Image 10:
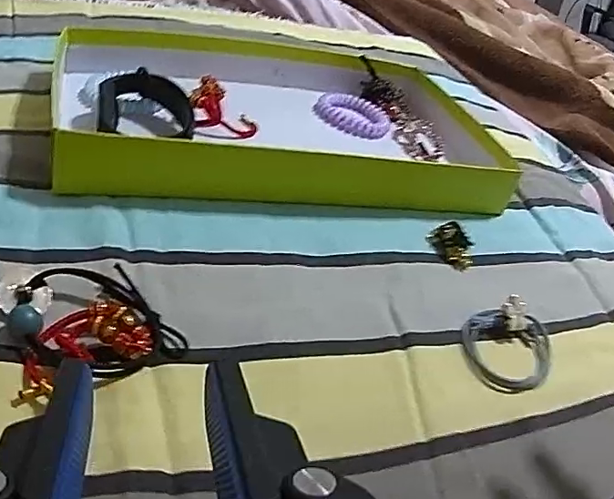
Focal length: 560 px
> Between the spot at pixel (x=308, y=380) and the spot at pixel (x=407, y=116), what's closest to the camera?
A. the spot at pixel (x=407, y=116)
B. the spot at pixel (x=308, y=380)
B
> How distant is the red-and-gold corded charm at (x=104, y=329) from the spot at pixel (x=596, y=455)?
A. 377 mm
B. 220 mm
B
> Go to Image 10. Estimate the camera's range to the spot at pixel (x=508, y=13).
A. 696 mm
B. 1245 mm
B
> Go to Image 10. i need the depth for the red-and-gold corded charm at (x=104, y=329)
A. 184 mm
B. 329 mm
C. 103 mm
A
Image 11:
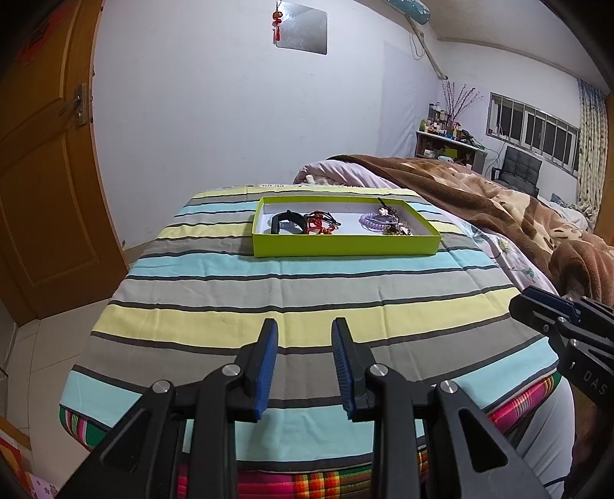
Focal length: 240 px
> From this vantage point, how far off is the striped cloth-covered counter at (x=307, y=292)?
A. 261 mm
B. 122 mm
A
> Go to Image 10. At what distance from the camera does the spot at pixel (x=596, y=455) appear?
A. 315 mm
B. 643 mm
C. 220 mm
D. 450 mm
C
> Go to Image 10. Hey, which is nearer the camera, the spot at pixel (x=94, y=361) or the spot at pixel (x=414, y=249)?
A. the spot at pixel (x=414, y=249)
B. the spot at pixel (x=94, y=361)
B
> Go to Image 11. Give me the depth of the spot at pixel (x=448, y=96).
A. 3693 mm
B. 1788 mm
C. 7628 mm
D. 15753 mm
B
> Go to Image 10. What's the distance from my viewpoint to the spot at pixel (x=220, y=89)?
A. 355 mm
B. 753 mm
A
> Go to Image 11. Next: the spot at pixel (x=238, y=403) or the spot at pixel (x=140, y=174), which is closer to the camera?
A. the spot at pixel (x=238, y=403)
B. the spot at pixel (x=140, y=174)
A
